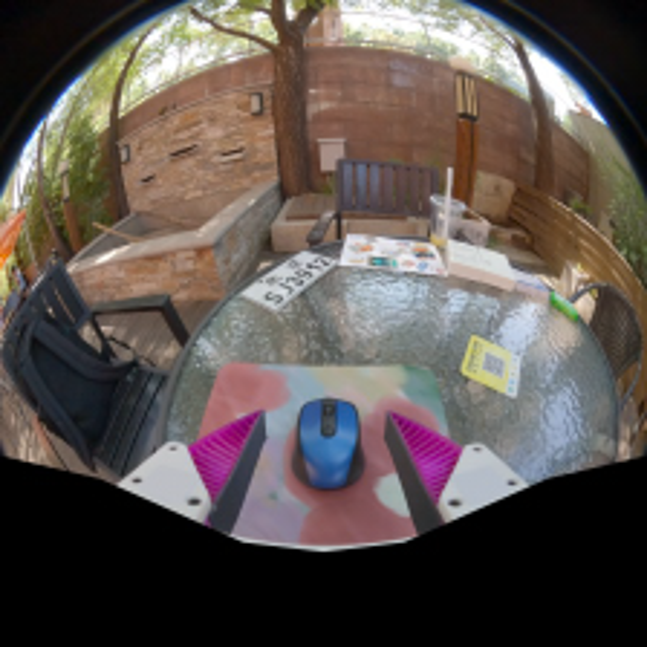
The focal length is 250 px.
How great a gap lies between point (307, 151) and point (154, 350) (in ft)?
8.962

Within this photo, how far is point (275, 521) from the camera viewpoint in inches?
6.40

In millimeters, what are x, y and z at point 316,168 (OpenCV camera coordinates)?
(-94, -1900, 2713)

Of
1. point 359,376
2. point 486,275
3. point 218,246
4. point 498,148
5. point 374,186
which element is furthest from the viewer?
point 498,148

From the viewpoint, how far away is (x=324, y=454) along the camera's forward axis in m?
0.179

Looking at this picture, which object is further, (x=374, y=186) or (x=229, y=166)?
(x=229, y=166)

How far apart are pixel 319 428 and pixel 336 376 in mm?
88

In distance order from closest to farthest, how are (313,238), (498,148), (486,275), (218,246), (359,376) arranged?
(359,376) → (486,275) → (313,238) → (218,246) → (498,148)

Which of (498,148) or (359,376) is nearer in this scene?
(359,376)

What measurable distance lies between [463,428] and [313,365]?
18.8cm

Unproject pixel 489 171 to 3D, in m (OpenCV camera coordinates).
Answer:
(2.302, -2.096, 2.430)

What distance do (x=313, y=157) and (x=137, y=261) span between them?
2.367m

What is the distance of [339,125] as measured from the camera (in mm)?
2363

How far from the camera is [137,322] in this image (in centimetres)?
149.5

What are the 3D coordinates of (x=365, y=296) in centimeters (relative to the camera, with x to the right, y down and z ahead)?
(6.6, -4.2, 39.6)

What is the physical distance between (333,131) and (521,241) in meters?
2.764

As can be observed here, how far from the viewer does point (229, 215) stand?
170.2cm

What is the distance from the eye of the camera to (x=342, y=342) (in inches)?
12.68

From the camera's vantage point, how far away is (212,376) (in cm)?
28.5

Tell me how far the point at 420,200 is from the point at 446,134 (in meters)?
2.494

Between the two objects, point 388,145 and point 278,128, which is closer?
point 278,128

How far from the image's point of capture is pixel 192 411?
246mm

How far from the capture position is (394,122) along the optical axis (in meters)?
2.275
